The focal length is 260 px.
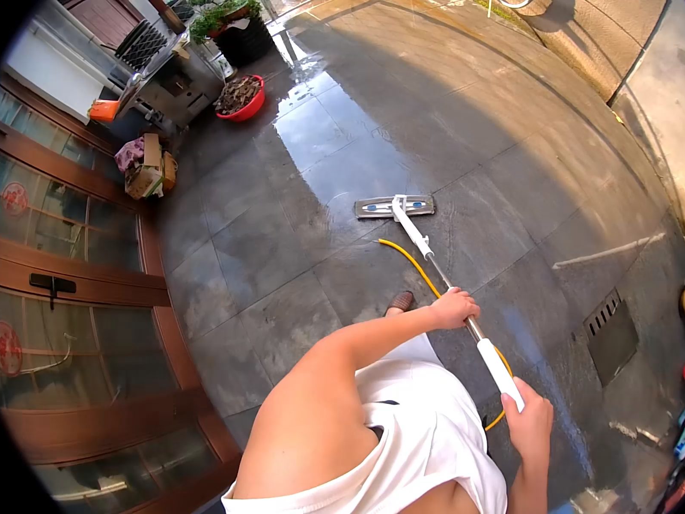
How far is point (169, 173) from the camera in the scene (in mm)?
1906

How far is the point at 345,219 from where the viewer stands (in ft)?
5.009

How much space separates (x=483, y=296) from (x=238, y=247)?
154.9 cm

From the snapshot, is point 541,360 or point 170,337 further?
point 170,337

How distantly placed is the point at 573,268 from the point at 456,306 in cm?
131.2

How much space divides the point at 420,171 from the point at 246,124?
1432mm

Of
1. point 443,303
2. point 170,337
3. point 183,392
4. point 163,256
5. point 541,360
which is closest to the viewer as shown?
point 443,303

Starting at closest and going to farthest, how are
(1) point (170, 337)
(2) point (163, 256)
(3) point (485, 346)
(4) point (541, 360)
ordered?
1. (3) point (485, 346)
2. (4) point (541, 360)
3. (1) point (170, 337)
4. (2) point (163, 256)

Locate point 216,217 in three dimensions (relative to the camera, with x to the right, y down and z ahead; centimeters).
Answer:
(-92.9, -27.8, 176.1)

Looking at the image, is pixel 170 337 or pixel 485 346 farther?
pixel 170 337

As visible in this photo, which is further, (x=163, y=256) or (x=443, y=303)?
(x=163, y=256)

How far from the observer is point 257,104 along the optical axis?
1.794m

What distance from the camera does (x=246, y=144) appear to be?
1.826m

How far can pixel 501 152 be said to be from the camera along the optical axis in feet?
4.489

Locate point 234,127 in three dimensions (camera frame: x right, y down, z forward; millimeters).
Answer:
(-930, -1064, 1888)

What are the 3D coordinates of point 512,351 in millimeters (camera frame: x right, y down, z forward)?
(933, 549, 1175)

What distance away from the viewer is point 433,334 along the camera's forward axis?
131.0 cm

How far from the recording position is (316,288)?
4.966ft

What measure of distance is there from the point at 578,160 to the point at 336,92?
1.869 meters

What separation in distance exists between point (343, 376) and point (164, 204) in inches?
90.75

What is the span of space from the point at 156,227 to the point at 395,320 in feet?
7.470

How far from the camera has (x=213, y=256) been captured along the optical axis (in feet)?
5.601

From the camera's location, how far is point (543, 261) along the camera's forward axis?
1207mm
